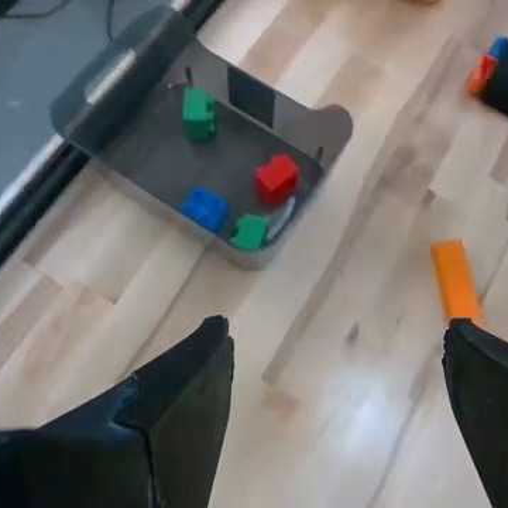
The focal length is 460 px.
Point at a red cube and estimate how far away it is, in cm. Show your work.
Location: (277, 175)
Endpoints: (259, 195), (295, 164)
Size in the image = sqrt((295 - 259)^2 + (195 - 164)^2) = 48 px
Actual size: about 4.0 cm
Distance from the camera = focal length * actual size / size in the image = 460 * 4.0 / 48 = 38.3 cm
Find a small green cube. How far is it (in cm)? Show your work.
Location: (199, 115)
Endpoints: (198, 89), (198, 140)
Size in the image = 140 - 89 = 51 px
Actual size: about 4.3 cm
Distance from the camera = focal length * actual size / size in the image = 460 * 4.3 / 51 = 38.8 cm
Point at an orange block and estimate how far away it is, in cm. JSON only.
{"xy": [450, 258], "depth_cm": 39.1}
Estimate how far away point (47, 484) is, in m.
0.039
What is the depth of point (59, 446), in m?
0.041
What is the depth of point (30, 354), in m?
0.355
